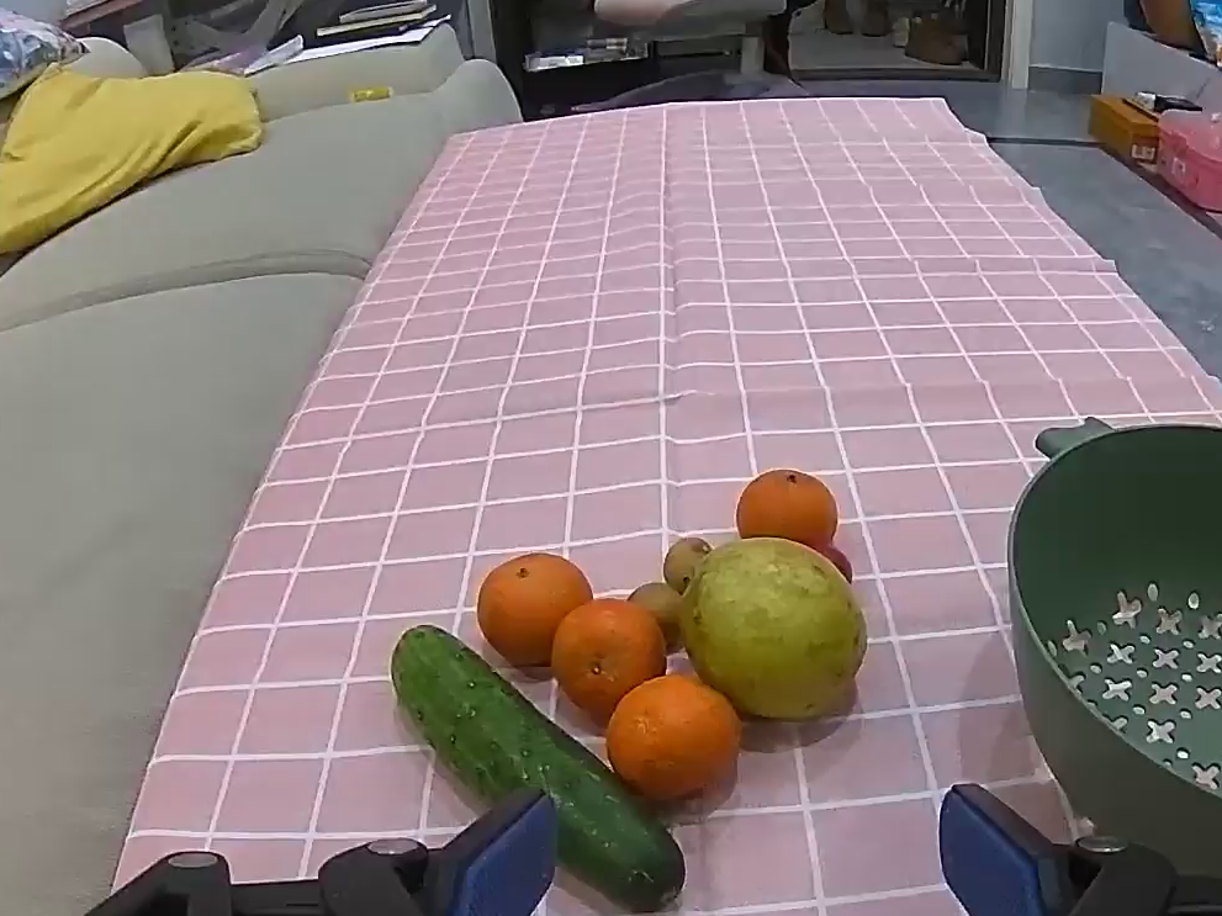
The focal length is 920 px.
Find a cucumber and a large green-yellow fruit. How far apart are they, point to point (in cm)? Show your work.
Cucumber: pixel (471, 716), depth ≈ 30.5 cm
Large green-yellow fruit: pixel (773, 626), depth ≈ 30.8 cm
Gap in the image plane ≈ 10.9 cm
Depth gap = 30.8 - 30.5 = 0.3 cm
Total distance = sqrt(gap in the image plane^2 + depth gap^2) = sqrt(10.9^2 + 0.3^2) = 10.9 cm
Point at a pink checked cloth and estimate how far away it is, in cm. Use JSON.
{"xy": [608, 316], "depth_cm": 59.3}
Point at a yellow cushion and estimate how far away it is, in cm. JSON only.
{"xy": [88, 137], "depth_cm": 93.5}
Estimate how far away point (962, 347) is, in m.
0.55
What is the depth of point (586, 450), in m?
0.48
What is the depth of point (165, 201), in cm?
89.9
